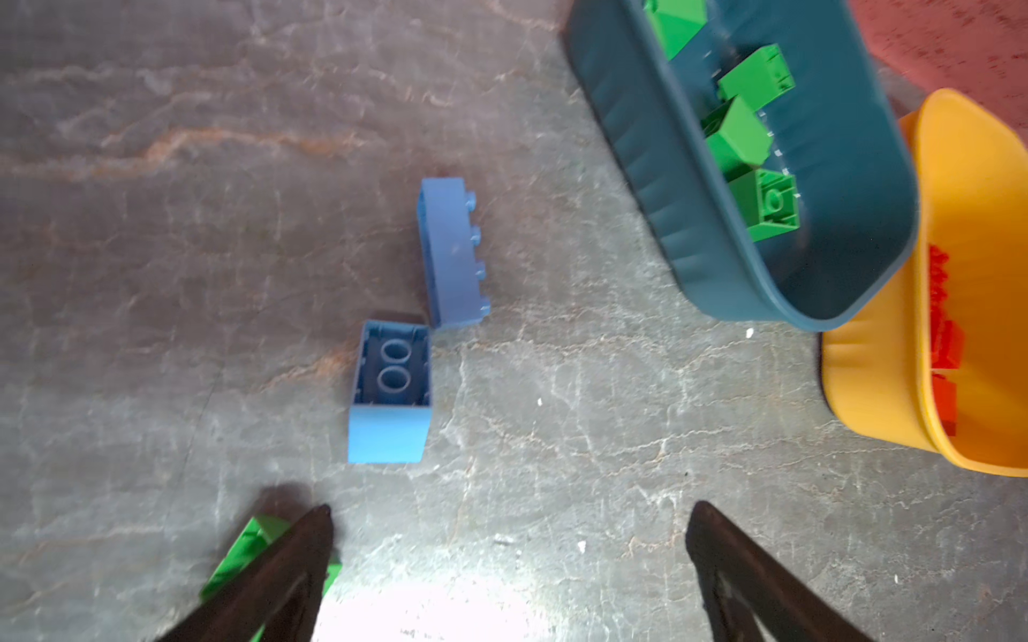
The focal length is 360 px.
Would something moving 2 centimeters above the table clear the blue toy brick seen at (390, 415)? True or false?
False

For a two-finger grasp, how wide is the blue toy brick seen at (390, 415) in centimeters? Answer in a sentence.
The blue toy brick seen at (390, 415) is roughly 3 centimeters across.

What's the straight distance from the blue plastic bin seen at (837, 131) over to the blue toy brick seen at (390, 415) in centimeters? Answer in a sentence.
The Euclidean distance from the blue plastic bin seen at (837, 131) to the blue toy brick seen at (390, 415) measures 33 centimeters.

